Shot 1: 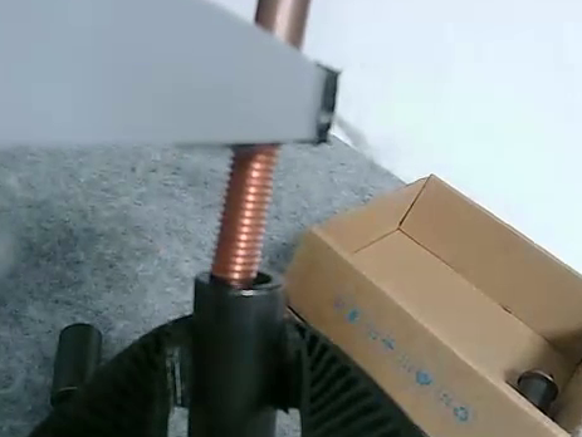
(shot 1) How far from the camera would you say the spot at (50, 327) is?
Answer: About 24.9 cm.
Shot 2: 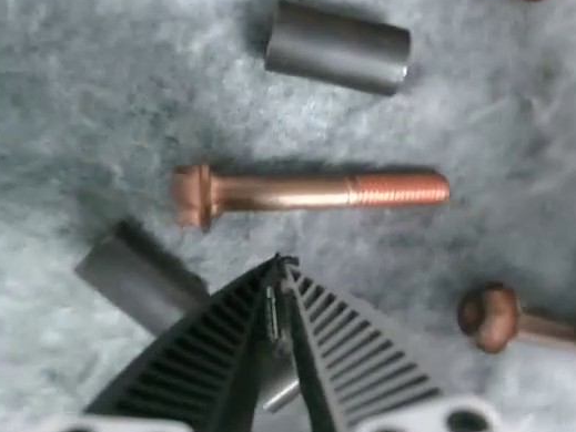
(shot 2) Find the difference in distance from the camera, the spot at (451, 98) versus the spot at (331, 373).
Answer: About 4.1 cm.
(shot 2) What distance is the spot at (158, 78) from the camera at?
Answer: About 12.7 cm.
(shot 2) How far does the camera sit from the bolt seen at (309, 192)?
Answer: About 12.8 cm.
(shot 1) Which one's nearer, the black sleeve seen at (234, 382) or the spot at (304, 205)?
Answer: The black sleeve seen at (234, 382).
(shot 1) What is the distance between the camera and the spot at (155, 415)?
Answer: About 8.9 cm.
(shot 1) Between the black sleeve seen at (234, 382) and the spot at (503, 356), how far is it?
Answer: About 28.6 cm.
